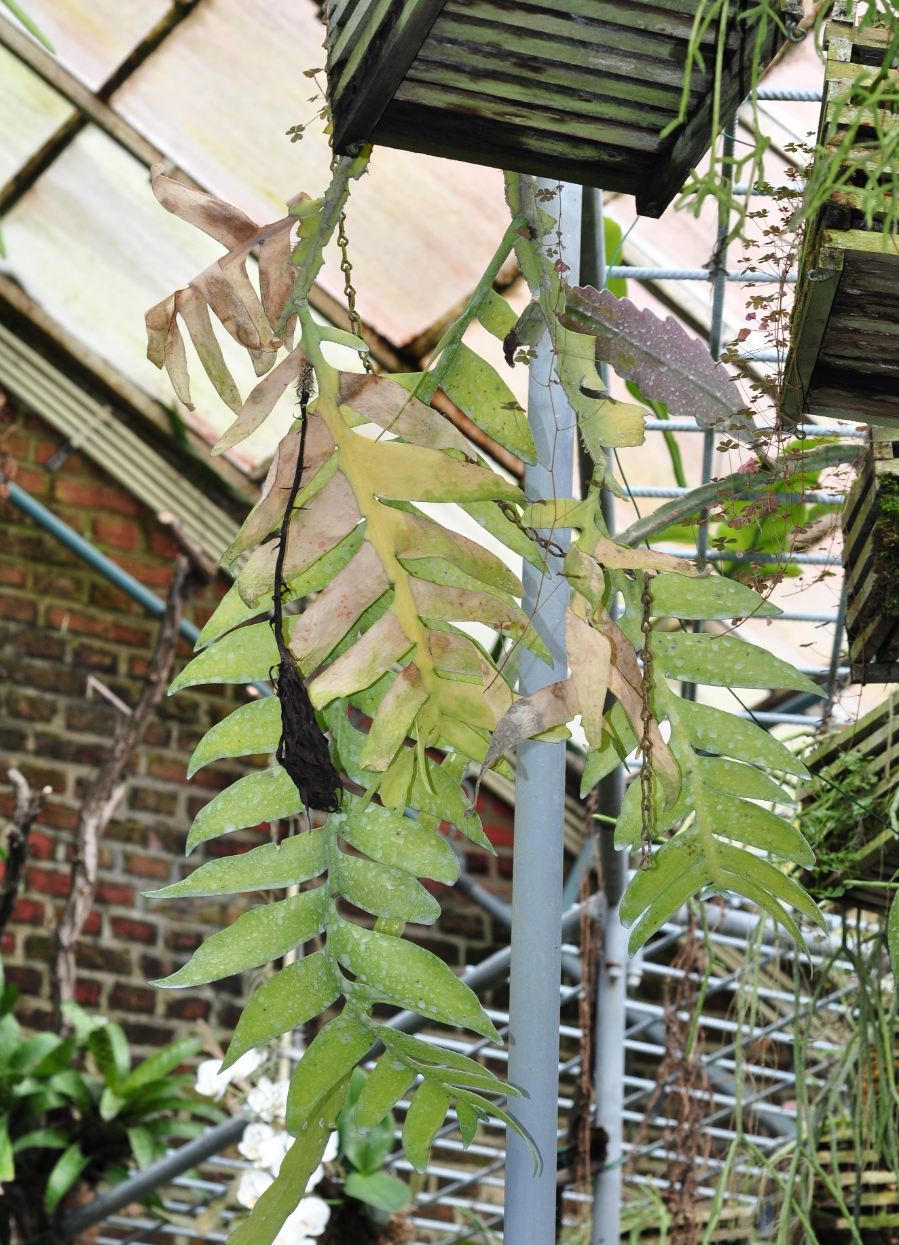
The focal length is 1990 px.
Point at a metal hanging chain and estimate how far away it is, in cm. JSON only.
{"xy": [645, 729], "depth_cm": 142.6}
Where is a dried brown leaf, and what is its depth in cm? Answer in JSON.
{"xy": [634, 701], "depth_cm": 141.9}
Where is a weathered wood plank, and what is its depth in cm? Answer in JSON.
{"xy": [509, 147], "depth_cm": 137.8}
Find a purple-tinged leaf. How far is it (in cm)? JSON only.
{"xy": [656, 357], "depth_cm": 155.4}
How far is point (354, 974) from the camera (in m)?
1.461
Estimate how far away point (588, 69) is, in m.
1.333
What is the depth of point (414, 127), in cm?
137.2
